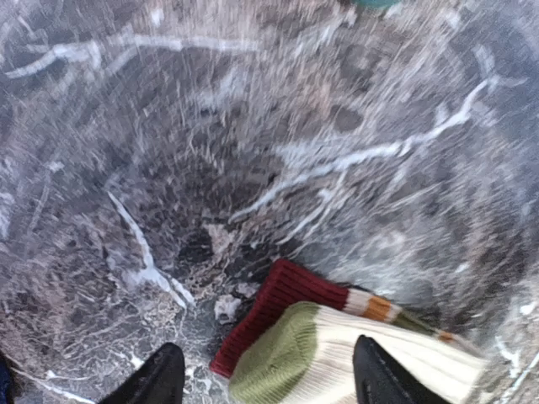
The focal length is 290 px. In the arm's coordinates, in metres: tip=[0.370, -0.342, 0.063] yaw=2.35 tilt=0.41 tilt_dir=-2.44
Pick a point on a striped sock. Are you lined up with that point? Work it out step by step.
Striped sock: pixel (289, 285)
Going straight down, the gripper lands at: (264, 310)
Gap right in the picture: about 0.012 m
Gap up in the picture: about 0.012 m
Picture right, in the arm's axes = (cos(yaw), sin(yaw)) = (cos(2.35), sin(2.35)) = (-0.703, 0.711)
Picture up, in the arm's axes = (-sin(yaw), cos(yaw)) = (-0.711, -0.703)
Move = gap right * picture right + gap up * picture up = 0.012 * (-0.703, 0.711) + 0.012 * (-0.711, -0.703) = (-0.017, 0.000) m
New position = tip + move = (0.370, -0.342) + (-0.017, 0.000) = (0.353, -0.342) m
Distance to move = sqrt((-0.017)^2 + 0.000^2) = 0.017 m
Lined up (within 0.02 m)? 0.017 < 0.02, so yes
